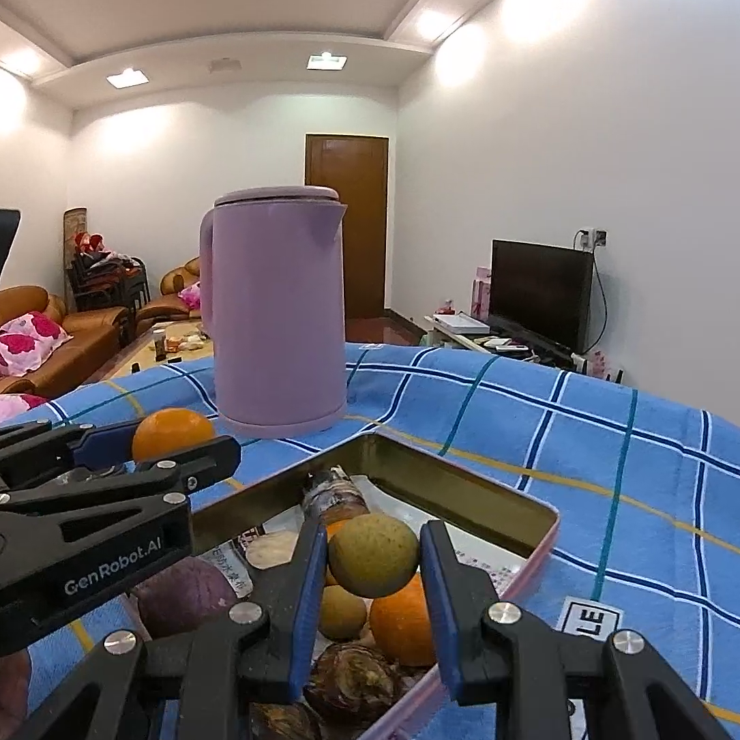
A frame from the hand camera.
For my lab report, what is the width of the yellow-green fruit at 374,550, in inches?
1.0
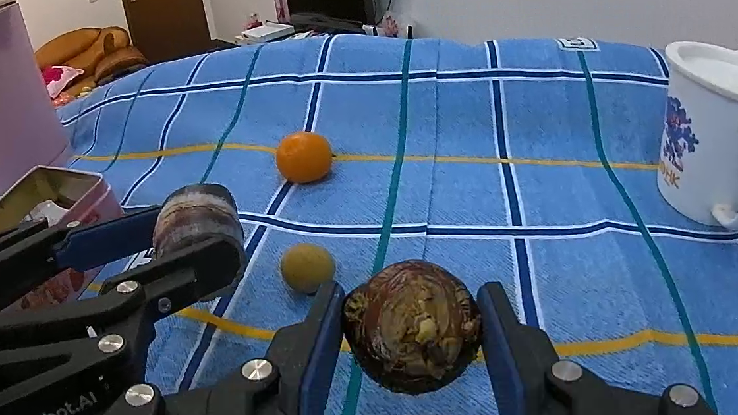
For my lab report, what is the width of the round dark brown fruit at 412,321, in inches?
1.4
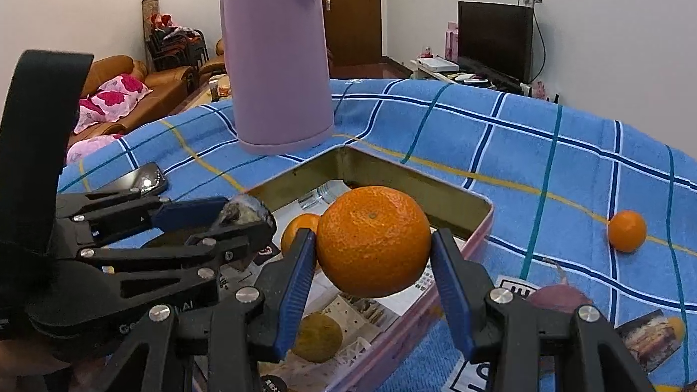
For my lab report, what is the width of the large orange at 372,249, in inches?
1.7
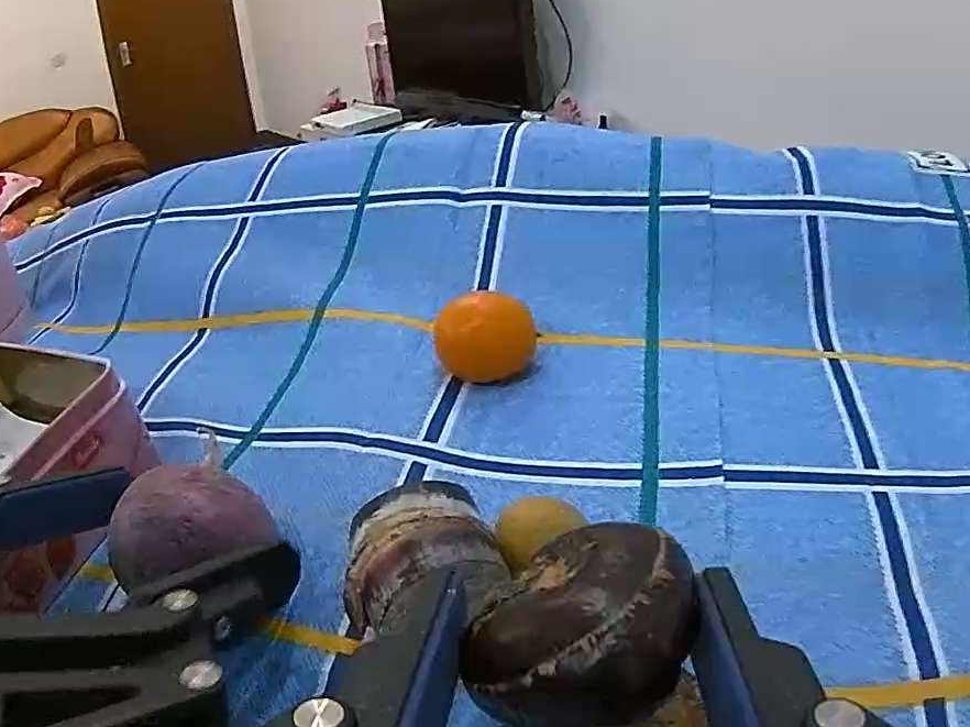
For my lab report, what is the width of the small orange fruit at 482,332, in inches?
1.6
